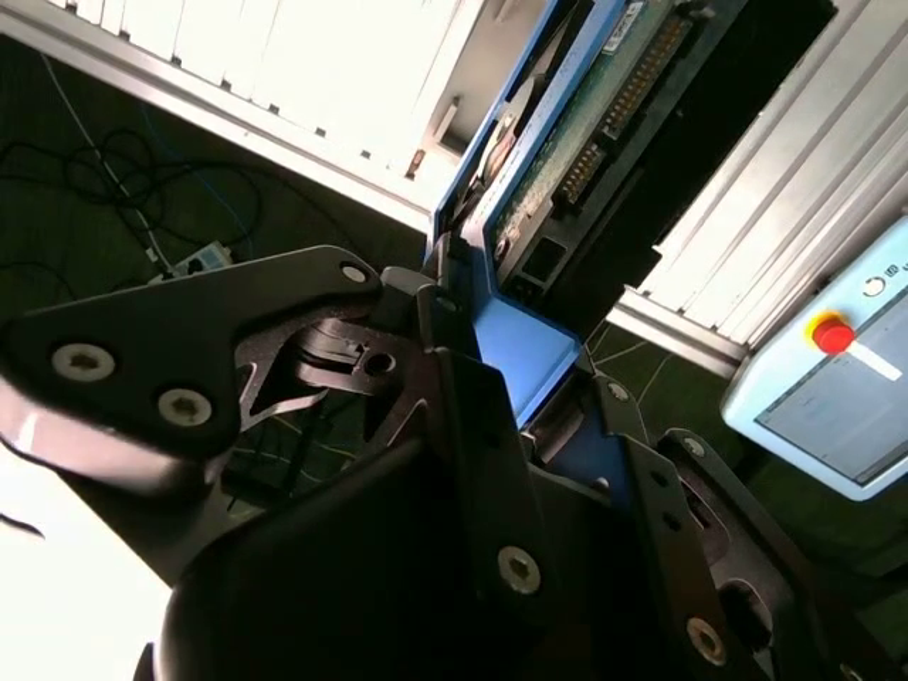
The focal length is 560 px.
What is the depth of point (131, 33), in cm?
42.0
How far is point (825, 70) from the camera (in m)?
0.42
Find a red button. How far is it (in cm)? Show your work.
Location: (833, 334)
Opposite edges: (818, 324), (846, 348)
Apparent size = √((846 − 818)² + (348 − 324)²) = 37 px
Real size ≈ 3.0 cm
Depth = focal length × real size ÷ apparent size = 560 × 3.0 ÷ 37 = 45.4 cm
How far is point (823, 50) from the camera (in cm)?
41.7
